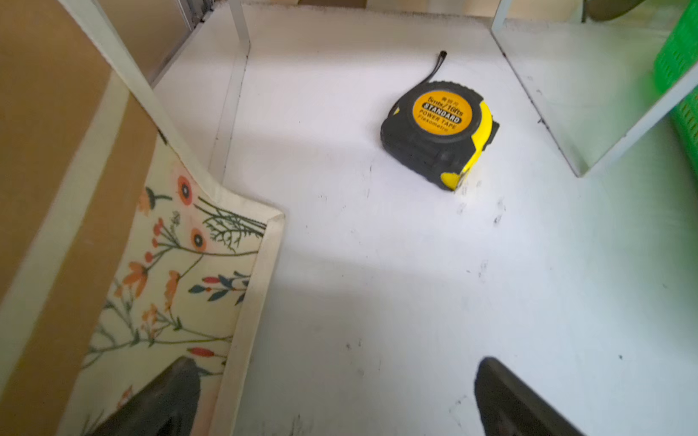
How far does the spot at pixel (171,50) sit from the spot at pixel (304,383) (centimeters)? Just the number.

38.2

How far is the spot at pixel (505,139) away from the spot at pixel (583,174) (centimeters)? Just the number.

5.8

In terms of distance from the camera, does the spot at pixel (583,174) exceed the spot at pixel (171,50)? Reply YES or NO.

NO

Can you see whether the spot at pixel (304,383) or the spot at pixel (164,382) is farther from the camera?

spot at pixel (304,383)

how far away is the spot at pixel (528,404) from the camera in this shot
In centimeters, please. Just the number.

7.4

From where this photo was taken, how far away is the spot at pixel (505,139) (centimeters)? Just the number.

23.6

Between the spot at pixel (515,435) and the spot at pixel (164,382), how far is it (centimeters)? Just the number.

9.6

